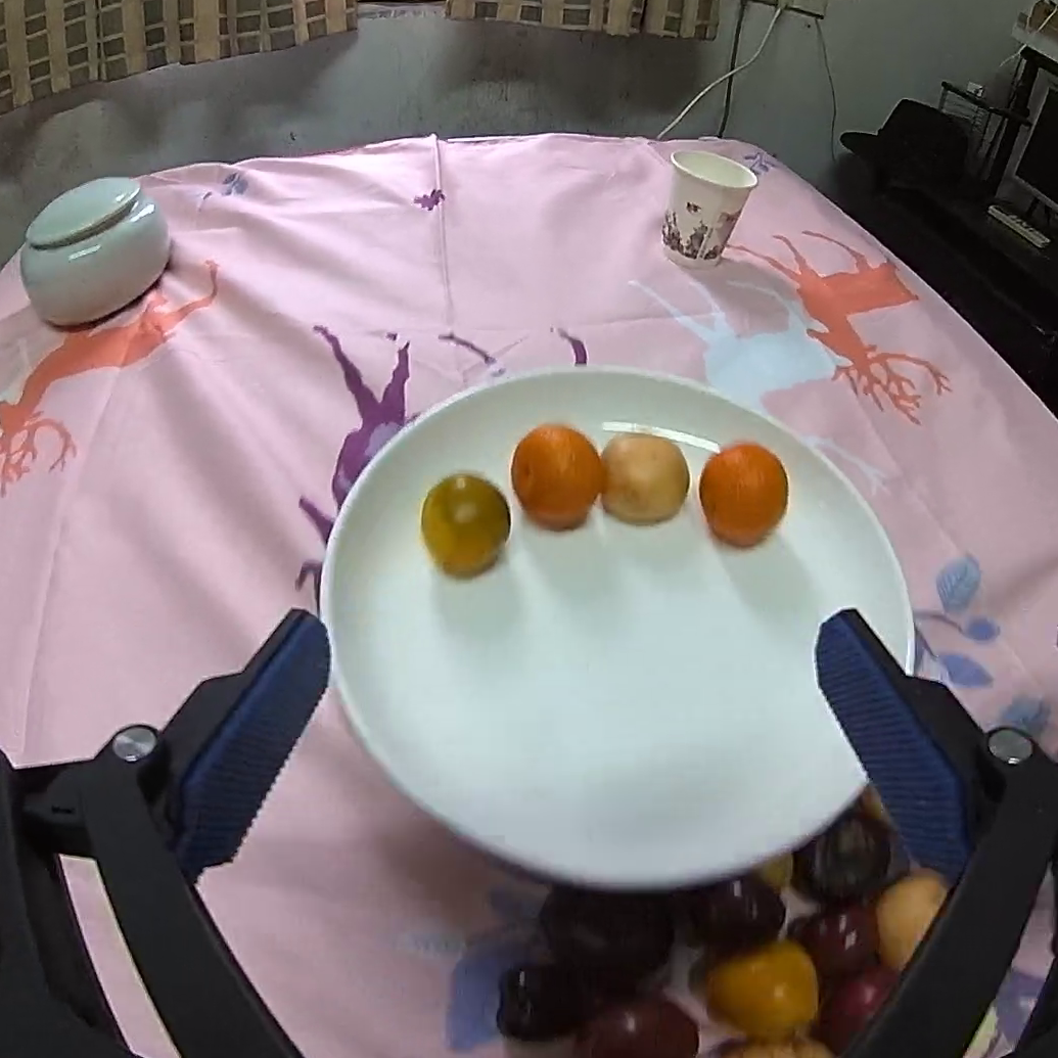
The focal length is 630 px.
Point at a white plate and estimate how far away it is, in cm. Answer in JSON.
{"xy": [623, 709], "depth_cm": 23.6}
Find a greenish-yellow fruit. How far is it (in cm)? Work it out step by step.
Pixel: (466, 522)
Endpoints: (440, 569), (485, 479)
Size in the image = sqrt((485 - 440)^2 + (569 - 479)^2) = 101 px
Real size ≈ 4.3 cm
Depth = focal length * real size / size in the image = 630 * 4.3 / 101 = 26.8 cm
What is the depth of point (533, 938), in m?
0.17
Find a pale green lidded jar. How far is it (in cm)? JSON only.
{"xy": [96, 255], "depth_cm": 35.6}
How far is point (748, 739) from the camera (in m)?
0.23
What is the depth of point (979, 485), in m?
0.34
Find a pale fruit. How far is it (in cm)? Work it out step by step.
Pixel: (645, 476)
Endpoints: (645, 432), (645, 525)
Size in the image = 525 - 432 = 93 px
Real size ≈ 4.4 cm
Depth = focal length * real size / size in the image = 630 * 4.4 / 93 = 29.8 cm
